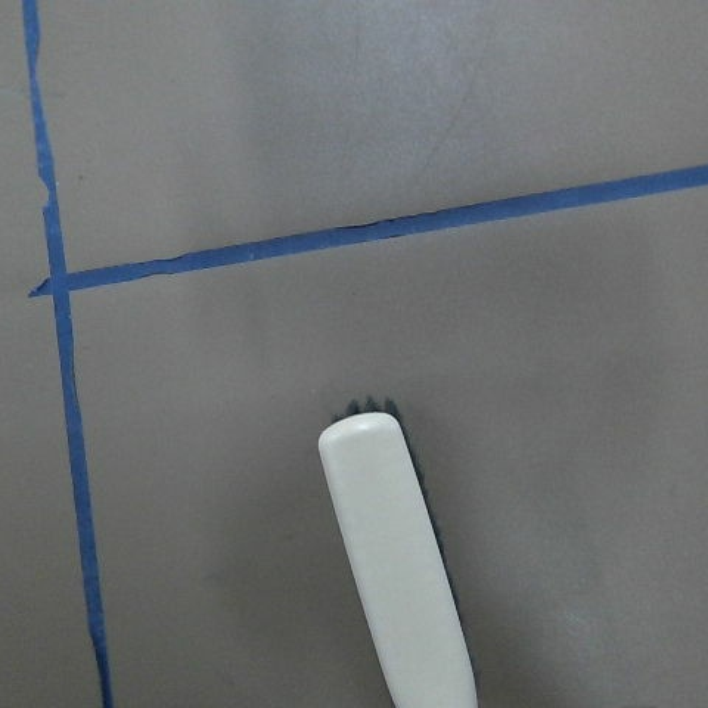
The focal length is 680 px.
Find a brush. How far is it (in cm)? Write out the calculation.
Pixel: (394, 577)
Endpoints: (352, 571), (441, 546)
Size in the image = sqrt((441 - 352)^2 + (571 - 546)^2) = 92 px
True size ≈ 4.1 cm
Distance from the camera = focal length * true size / size in the image = 680 * 4.1 / 92 = 30.3 cm
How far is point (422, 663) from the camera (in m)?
0.294
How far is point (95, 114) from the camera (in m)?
0.384
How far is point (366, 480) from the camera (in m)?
0.301
